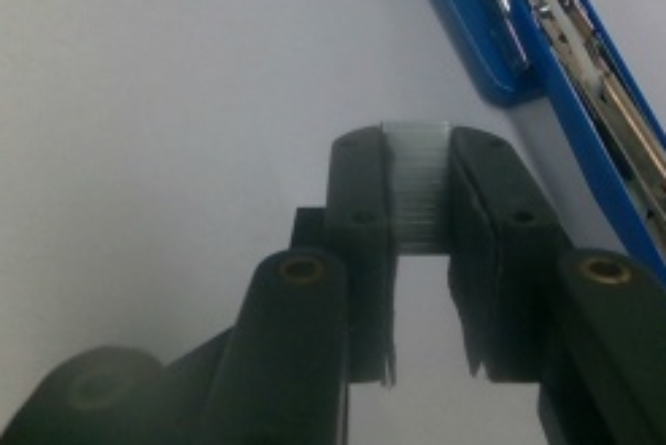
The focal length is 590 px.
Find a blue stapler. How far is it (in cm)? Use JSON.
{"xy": [521, 6], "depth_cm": 20.3}
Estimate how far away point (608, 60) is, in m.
0.20
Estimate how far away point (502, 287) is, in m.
0.07
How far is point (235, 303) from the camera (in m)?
0.19
